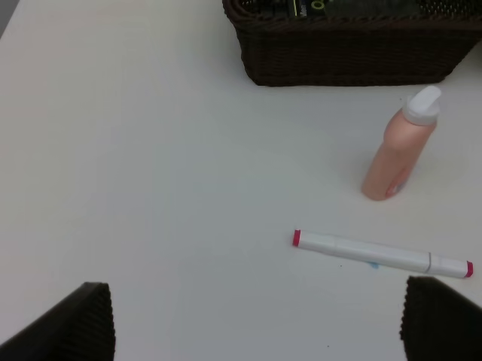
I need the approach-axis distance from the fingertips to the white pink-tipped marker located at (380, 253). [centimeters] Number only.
24.8
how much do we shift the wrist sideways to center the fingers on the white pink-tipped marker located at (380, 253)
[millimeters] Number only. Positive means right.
119
